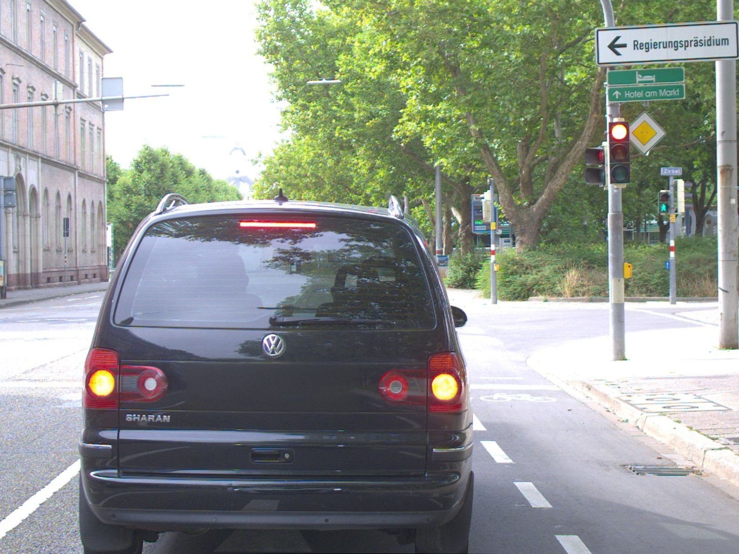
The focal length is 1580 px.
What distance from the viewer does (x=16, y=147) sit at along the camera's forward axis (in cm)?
6231

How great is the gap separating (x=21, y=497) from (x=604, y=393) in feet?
27.2

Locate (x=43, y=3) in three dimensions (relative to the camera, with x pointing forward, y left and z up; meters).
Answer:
(68.71, 14.19, 11.86)

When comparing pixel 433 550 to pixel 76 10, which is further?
pixel 76 10

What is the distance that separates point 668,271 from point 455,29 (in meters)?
8.58

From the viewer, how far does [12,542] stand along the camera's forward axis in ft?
26.9

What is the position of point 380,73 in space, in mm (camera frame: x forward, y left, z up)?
(59122, -423, 7560)

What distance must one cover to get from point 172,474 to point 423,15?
3713 centimetres

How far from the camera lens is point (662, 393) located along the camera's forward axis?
622 inches

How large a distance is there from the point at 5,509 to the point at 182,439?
3.12 metres

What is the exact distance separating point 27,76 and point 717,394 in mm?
52954

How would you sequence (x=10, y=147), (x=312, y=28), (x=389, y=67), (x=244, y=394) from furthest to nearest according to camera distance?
(x=312, y=28) > (x=10, y=147) > (x=389, y=67) > (x=244, y=394)

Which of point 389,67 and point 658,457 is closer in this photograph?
point 658,457

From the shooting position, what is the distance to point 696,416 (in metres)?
13.8

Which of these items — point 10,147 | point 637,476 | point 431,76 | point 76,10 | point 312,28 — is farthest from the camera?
point 76,10

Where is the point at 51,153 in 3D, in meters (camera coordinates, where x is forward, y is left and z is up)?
(69.36, 13.98, 5.38)

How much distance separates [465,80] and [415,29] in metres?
6.29

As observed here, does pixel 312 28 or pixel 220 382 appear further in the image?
pixel 312 28

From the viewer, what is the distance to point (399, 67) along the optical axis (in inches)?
2004

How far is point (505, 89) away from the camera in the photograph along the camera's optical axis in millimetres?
43350

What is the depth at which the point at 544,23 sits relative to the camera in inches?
1568

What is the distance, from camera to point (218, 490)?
21.1 feet

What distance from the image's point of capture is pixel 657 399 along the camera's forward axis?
15342 millimetres
